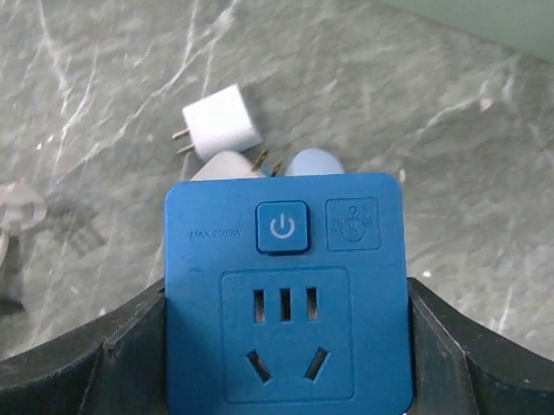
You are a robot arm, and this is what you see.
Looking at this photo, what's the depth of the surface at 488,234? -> approx. 30.5 cm
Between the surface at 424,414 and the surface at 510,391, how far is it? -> approx. 5.1 cm
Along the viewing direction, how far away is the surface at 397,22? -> approx. 35.7 cm
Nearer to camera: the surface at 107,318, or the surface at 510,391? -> the surface at 510,391
